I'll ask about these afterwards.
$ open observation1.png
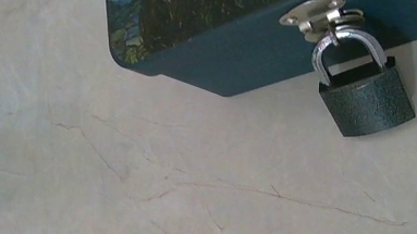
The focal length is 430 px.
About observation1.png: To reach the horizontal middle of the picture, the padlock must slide left.
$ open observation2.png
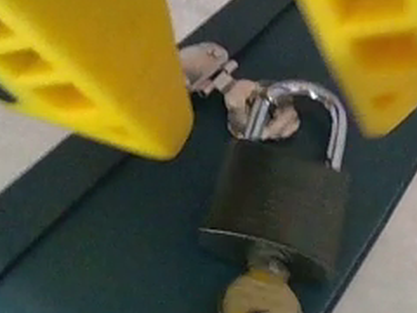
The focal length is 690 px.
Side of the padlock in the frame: right.
